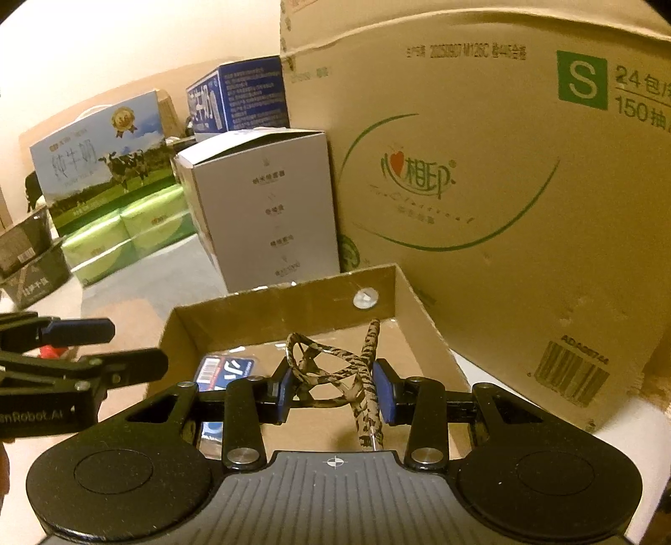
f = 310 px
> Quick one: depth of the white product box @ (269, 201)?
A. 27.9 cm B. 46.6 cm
A
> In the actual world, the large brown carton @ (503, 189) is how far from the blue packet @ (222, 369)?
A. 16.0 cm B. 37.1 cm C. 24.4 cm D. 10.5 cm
C
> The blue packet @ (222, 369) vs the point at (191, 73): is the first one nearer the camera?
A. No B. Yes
B
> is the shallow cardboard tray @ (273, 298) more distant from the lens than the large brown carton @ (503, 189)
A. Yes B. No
A
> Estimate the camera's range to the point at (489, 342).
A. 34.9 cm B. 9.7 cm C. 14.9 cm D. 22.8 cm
D
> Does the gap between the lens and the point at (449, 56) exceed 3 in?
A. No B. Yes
B
